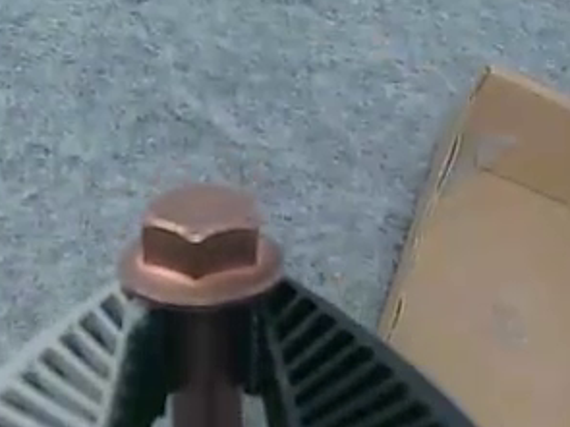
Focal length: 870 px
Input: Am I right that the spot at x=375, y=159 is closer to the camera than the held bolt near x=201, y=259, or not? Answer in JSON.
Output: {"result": false}
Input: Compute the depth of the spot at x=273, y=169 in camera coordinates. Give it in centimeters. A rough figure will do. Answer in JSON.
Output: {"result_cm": 27}
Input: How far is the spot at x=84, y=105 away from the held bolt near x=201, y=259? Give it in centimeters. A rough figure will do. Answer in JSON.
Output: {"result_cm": 17}
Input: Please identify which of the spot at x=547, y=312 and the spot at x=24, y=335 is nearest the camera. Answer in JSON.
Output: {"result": "spot at x=24, y=335"}
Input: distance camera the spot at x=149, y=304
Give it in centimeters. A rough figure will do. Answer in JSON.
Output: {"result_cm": 11}
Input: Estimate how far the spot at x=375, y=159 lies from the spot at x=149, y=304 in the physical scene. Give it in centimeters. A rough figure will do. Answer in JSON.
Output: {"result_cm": 18}
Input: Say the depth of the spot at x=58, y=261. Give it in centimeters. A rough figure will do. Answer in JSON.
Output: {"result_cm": 23}
